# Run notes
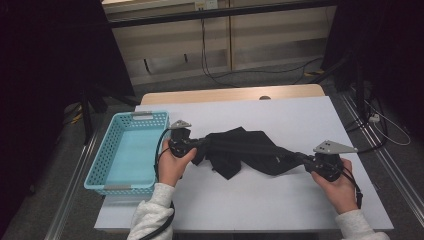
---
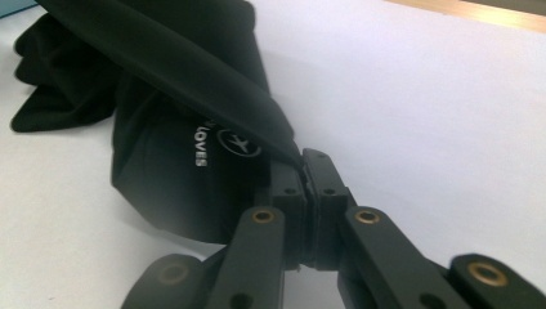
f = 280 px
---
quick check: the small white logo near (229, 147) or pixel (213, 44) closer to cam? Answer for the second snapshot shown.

The small white logo near (229, 147).

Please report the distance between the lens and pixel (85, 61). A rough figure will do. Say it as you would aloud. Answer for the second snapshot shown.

Two hundred twenty-seven millimetres.

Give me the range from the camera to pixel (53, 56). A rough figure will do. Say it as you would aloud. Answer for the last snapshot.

Two hundred fourteen millimetres.

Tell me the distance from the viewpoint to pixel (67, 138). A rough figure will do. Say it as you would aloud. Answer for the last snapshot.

One hundred ninety-eight millimetres.

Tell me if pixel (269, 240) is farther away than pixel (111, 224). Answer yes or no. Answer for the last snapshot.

No.

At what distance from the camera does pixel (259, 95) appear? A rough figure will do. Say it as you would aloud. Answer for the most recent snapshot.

One hundred twenty-five millimetres.

